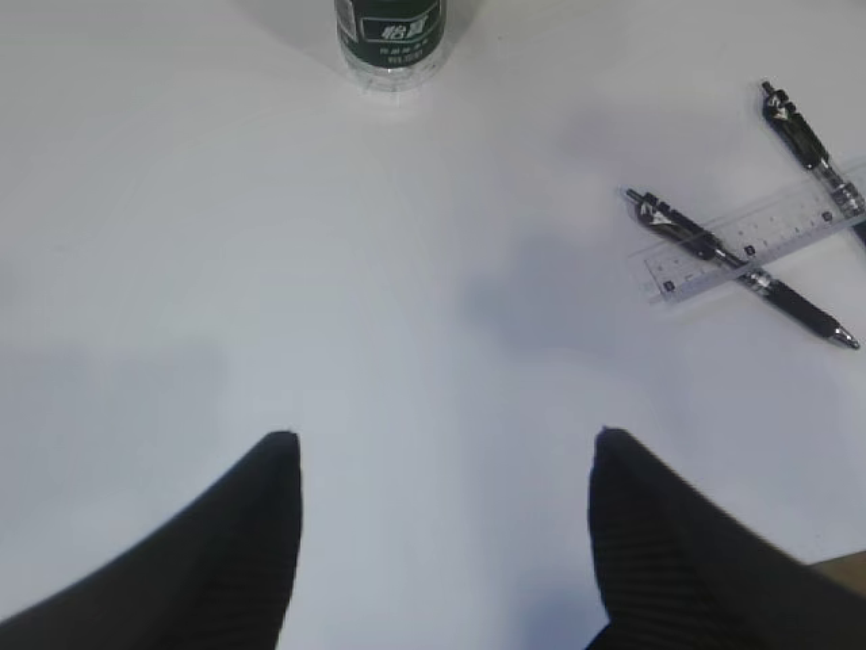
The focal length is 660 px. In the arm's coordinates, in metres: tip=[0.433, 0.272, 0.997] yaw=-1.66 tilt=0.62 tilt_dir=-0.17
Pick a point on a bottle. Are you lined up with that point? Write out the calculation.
Bottle: at (390, 34)
Where the gripper would land, going straight down: (414, 474)
Error right in the picture ≈ -0.016 m
Error up in the picture ≈ 0.214 m
Picture right, in the arm's axes = (cos(yaw), sin(yaw)) = (cos(-1.66), sin(-1.66)) = (-0.089, -0.996)
Picture up, in the arm's axes = (-sin(yaw), cos(yaw)) = (0.996, -0.089)
Move = error right · picture right + error up · picture up = -0.016 · (-0.089, -0.996) + 0.214 · (0.996, -0.089) = (0.215, -0.003) m
New position = tip + move = (0.433, 0.272) + (0.215, -0.003) = (0.648, 0.269) m
Distance to move = √(0.215² + (-0.003)²) = 0.215 m
Lined up (within 0.02 m)? 0.215 ≥ 0.02, so no
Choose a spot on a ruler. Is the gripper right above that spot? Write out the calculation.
Ruler: at (757, 237)
Where the gripper would land, going straight down: (414, 474)
Error right in the picture ≈ 0.189 m
Error up in the picture ≈ 0.130 m
Picture right, in the arm's axes = (cos(yaw), sin(yaw)) = (cos(-1.66), sin(-1.66)) = (-0.089, -0.996)
Picture up, in the arm's axes = (-sin(yaw), cos(yaw)) = (0.996, -0.089)
Move = error right · picture right + error up · picture up = 0.189 · (-0.089, -0.996) + 0.130 · (0.996, -0.089) = (0.113, -0.200) m
New position = tip + move = (0.433, 0.272) + (0.113, -0.200) = (0.546, 0.072) m
Distance to move = √(0.113² + (-0.200)²) = 0.230 m
Lined up (within 0.02 m)? 0.230 ≥ 0.02, so no
